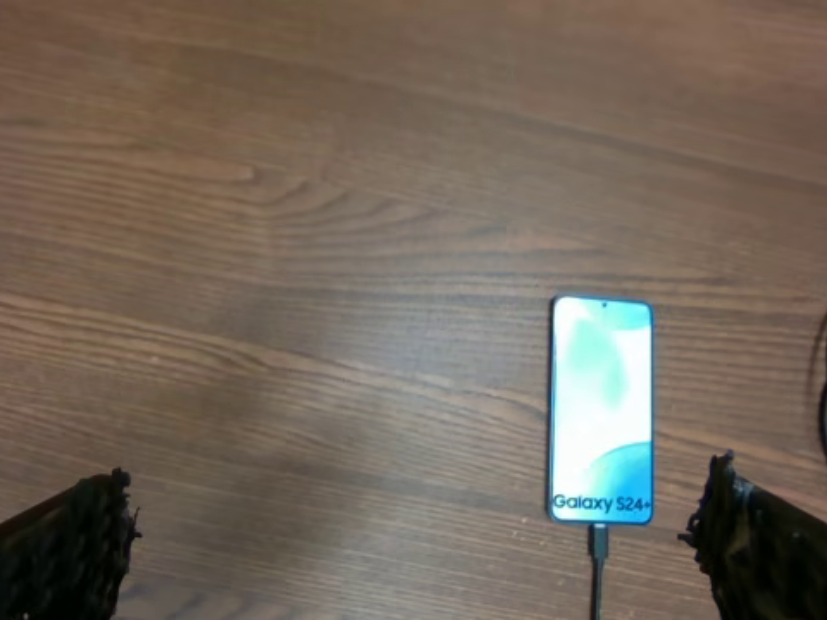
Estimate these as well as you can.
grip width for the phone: 7.5 centimetres
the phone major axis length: 15.6 centimetres
